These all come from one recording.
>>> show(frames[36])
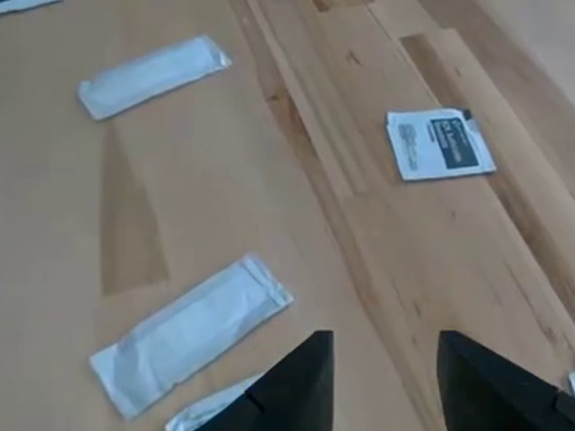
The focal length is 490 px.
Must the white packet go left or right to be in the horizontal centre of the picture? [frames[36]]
right

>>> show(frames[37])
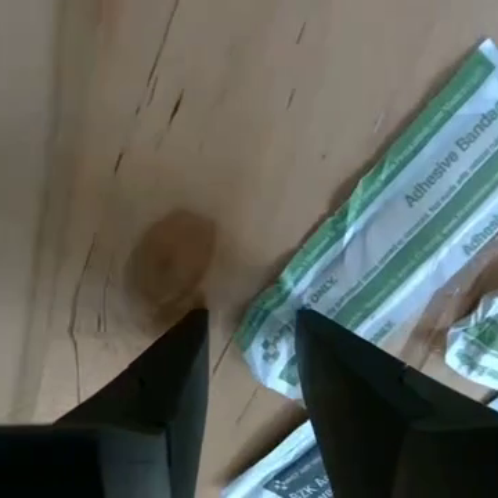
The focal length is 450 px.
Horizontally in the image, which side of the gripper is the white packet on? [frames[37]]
right

